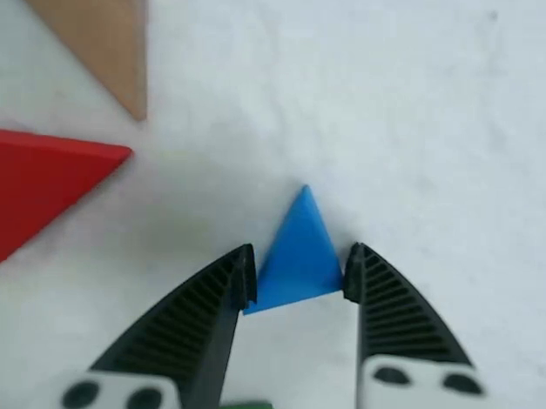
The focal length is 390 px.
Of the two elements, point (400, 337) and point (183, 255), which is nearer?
point (400, 337)

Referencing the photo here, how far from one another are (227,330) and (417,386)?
1.97 inches

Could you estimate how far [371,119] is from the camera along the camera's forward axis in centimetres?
9.7

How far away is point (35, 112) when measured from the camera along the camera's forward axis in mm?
105

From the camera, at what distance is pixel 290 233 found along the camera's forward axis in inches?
4.36

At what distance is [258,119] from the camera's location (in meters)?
0.100

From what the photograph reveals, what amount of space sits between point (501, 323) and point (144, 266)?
11.3 cm

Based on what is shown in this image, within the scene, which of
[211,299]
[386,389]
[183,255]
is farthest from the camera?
[183,255]

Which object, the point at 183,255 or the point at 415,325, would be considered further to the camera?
the point at 183,255

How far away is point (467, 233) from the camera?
0.109m

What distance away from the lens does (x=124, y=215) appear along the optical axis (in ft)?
0.384

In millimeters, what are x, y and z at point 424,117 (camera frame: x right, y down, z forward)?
(37, -21, 96)

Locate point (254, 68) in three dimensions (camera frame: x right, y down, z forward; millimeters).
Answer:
(-4, -33, 94)

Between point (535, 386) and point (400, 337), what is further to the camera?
point (535, 386)

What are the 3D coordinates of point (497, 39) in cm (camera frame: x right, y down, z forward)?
(5.0, -3.7, 8.7)

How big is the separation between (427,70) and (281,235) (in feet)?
0.184

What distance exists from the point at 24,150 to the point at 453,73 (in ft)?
0.347

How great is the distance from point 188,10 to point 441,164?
2.84 inches

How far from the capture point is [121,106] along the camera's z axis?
10.2 cm

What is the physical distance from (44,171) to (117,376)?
0.188ft

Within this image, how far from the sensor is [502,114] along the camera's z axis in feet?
0.307

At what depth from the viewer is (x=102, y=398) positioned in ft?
0.231

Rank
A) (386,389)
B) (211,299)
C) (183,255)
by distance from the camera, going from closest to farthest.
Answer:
(386,389) → (211,299) → (183,255)
